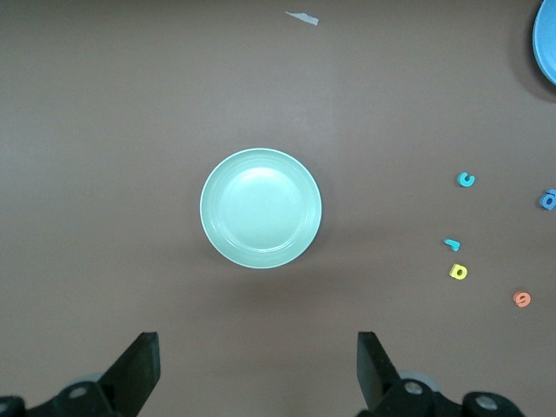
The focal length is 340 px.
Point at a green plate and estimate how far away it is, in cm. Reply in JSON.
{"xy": [261, 206], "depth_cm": 56.6}
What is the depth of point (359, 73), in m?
0.547
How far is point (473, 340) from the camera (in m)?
0.603
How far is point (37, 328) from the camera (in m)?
0.600
